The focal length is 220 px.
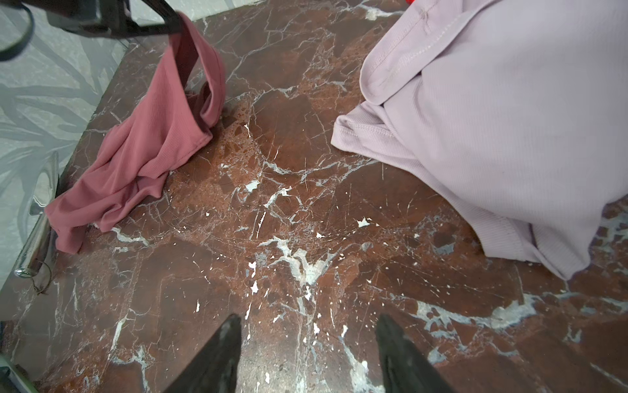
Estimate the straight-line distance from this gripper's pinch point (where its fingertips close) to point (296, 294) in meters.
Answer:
0.15

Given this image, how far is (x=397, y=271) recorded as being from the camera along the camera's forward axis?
21.1cm

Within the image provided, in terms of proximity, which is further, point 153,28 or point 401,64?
point 153,28

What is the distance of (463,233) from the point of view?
0.20 metres

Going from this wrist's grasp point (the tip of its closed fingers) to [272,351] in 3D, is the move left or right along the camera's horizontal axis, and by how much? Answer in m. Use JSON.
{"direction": "left", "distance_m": 0.034}

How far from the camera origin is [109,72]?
644 millimetres

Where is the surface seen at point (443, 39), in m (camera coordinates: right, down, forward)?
(0.114, -0.123, 0.184)

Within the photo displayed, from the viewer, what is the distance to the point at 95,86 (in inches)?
24.38

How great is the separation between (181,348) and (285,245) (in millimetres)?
174

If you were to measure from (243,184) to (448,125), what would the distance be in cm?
24.6

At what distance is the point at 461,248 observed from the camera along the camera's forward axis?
0.650 ft

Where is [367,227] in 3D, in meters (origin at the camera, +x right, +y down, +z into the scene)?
(0.064, 0.030, 0.233)

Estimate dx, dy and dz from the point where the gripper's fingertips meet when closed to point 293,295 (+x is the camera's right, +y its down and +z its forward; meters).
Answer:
(-0.013, 0.049, 0.144)

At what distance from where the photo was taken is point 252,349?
236 millimetres

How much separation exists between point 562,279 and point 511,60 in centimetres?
15.1

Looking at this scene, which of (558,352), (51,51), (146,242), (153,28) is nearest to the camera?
(558,352)

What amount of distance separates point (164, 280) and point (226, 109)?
26.5cm

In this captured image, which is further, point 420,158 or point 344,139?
point 344,139

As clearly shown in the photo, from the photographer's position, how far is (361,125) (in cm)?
24.1

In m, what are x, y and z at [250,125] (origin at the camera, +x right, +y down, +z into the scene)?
(-0.088, -0.105, 0.344)

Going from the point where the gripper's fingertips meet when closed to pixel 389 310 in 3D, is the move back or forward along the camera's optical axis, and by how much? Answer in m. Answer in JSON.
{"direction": "forward", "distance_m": 0.109}

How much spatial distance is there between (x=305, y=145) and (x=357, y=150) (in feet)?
0.24

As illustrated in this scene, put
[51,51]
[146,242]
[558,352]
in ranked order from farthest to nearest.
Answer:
[51,51] > [146,242] > [558,352]

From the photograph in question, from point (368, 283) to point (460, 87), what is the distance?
17.3cm

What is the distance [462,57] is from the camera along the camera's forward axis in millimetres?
168

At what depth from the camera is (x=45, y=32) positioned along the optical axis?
0.53m

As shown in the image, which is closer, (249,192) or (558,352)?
(558,352)
